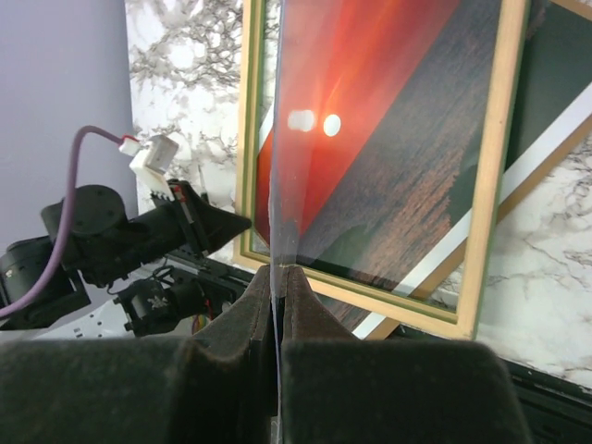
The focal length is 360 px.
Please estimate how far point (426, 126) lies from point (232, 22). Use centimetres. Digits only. 34.2
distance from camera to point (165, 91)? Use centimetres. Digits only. 66.9
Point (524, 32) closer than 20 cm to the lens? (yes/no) No.
